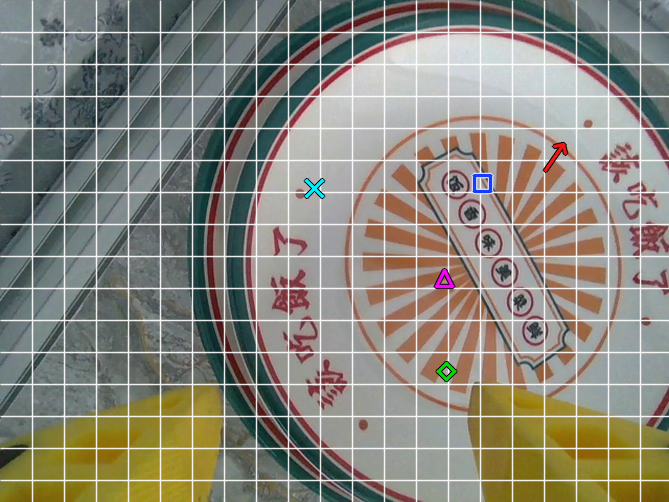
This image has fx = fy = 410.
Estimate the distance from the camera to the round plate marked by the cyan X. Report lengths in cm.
14.1
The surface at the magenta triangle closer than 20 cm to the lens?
Yep.
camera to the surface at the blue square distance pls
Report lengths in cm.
15.6
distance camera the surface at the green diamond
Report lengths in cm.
14.8
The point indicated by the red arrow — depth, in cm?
16.0
